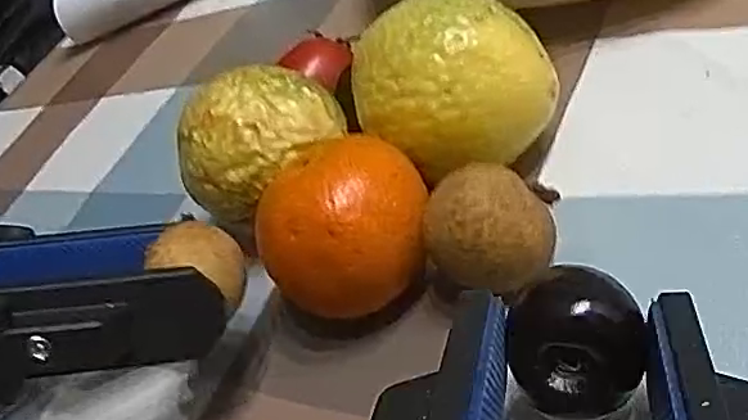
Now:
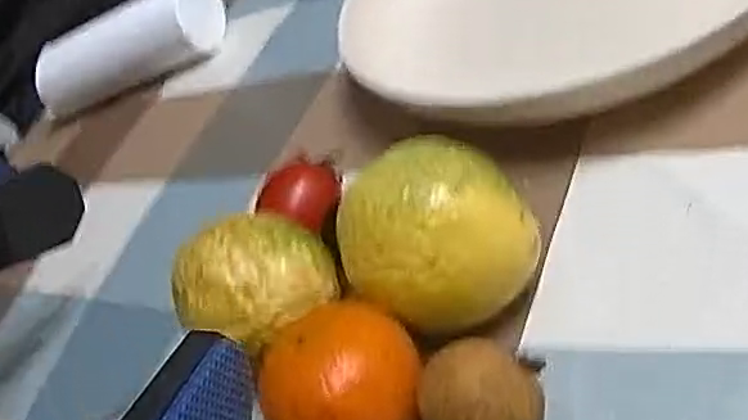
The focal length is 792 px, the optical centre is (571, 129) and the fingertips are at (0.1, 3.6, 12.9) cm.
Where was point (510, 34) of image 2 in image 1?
out of view
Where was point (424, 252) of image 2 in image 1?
[441, 77]
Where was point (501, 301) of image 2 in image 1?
[516, 146]
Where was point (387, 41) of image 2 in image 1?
out of view
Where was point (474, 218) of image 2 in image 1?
[494, 47]
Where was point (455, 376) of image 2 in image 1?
[464, 189]
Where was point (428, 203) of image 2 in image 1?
[448, 29]
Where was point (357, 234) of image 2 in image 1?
[373, 65]
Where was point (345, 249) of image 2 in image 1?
[359, 93]
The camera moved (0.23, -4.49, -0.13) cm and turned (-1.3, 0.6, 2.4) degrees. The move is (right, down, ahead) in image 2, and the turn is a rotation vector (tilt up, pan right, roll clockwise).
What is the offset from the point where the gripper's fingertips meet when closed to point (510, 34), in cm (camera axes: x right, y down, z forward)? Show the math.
Same point in image 1: out of view, so can't triangulate
Estimated depth ≈ 31.7 cm
Right of the camera = (x − centre x) × depth ÷ focal length = (510 − 571) × 31.7 ÷ 792 = -2.4 cm
Down from the camera = (y − centre y) × depth ÷ focal length = (34 − 129) × 31.7 ÷ 792 = -3.8 cm
From the fingertips = (right, down, depth) − fingertips = (-2.4, -3.8, 31.7) − (0.1, 3.6, 12.9) = (-2.5, -7.4, 18.8) cm
Is that point where the fingertips would close? no
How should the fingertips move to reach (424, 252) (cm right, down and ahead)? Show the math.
Same point in image 1: (441, 77)
Lens distortion: small
Without the rotation = (441, 77) rotated by (1.3, -0.6, -2.4) degrees = (430, 65)
Shift in y = 65 − 252 = -187 px
Pixels from centre = 65 − 129 = -64 px
Depth = (focal length × move down − pixels from centre × move ahead) ÷ shift = (792 × (-4.49) − (-64) × (-0.13)) ÷ (-187) = (-3556.08 − 8.32) ÷ (-187) = -3564.4 ÷ (-187) = 19.1 cm
Right of the camera = (x − centre x) × depth ÷ focal length = (424 − 571) × 19.1 ÷ 792 = -3.5 cm
Down from the camera = (y − centre y) × depth ÷ focal length = (252 − 129) × 19.1 ÷ 792 = 3.0 cm
From the fingertips = (right, down, depth) − fingertips = (-3.5, 3.0, 19.1) − (0.1, 3.6, 12.9) = (-3.6, -0.6, 6.2) cm
Is that point where the fingertips would close? no
